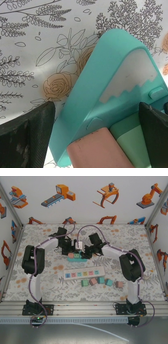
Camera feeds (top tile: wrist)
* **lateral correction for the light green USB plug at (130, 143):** Right.
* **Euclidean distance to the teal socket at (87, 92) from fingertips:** 29 millimeters.
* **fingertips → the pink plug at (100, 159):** 48 millimeters.
